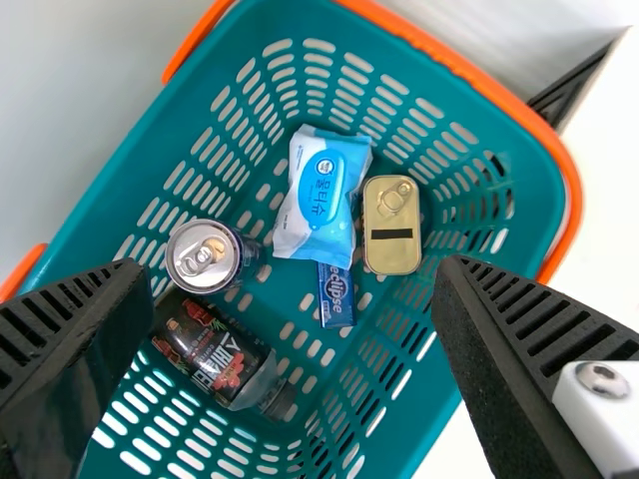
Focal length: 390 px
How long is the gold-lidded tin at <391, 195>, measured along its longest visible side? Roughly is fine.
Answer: 101 mm.
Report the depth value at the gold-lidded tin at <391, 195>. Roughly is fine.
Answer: 397 mm, roughly.
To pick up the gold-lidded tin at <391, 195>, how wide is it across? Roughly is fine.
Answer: I'd put it at 57 mm.
